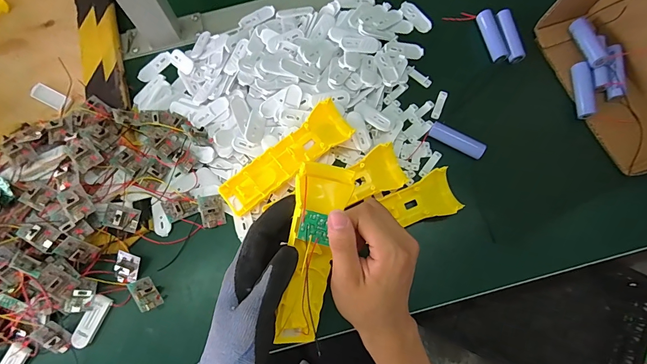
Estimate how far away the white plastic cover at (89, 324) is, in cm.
39.4
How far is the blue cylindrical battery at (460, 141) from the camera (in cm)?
41.5
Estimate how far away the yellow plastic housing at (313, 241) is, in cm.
30.0
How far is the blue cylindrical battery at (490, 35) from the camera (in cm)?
43.9
